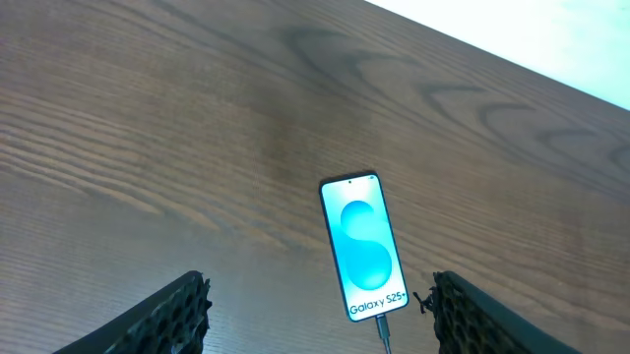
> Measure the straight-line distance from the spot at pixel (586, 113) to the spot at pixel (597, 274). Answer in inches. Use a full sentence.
Taking depth into account, the spot at pixel (586, 113) and the spot at pixel (597, 274) are 10 in apart.
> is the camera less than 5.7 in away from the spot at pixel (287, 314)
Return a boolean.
false
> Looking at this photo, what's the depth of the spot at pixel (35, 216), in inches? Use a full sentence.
Looking through the camera, the spot at pixel (35, 216) is about 12 in away.
